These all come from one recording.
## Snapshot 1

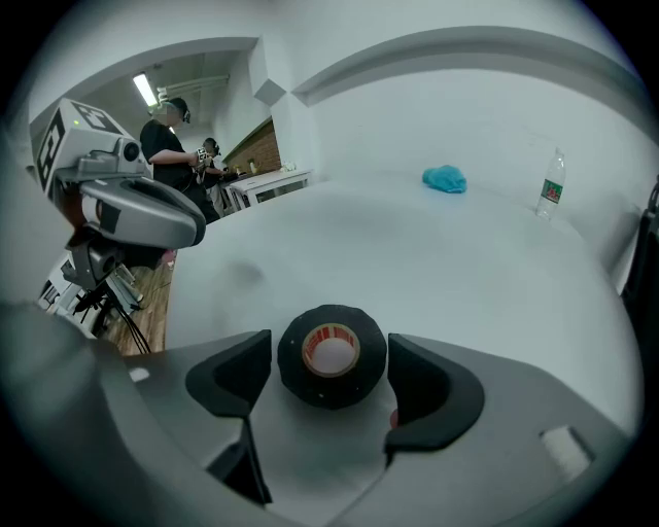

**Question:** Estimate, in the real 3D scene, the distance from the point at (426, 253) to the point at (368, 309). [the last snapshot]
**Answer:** 11.9 cm

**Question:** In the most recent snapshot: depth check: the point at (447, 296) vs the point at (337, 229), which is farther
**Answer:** The point at (337, 229)

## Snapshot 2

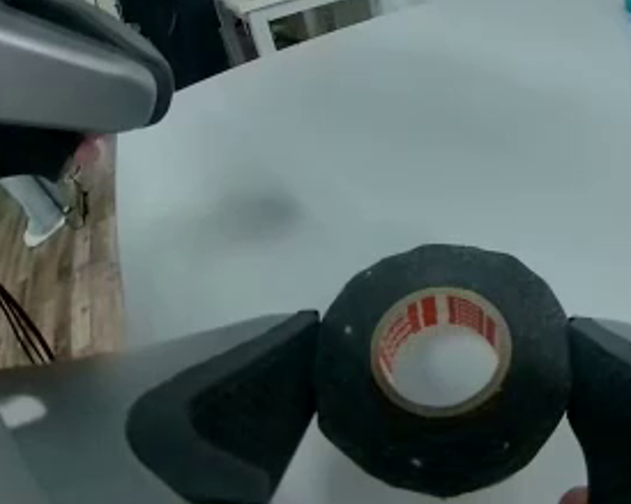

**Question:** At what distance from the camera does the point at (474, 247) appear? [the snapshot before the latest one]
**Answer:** 18.5 cm

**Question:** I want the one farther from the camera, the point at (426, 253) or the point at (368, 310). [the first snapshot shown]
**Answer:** The point at (426, 253)

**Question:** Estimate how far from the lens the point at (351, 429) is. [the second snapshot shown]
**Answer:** 10.9 cm

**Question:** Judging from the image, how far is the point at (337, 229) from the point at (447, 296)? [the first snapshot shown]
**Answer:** 19.8 cm

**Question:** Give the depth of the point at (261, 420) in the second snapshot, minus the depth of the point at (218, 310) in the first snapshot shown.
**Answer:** -5.7 cm

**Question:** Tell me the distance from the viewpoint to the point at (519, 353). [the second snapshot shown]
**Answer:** 9.2 cm

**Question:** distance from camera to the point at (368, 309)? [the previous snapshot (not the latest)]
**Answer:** 14.2 cm

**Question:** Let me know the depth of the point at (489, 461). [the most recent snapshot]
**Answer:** 8.6 cm

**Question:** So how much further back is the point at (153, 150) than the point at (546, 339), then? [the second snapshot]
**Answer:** 29.6 cm

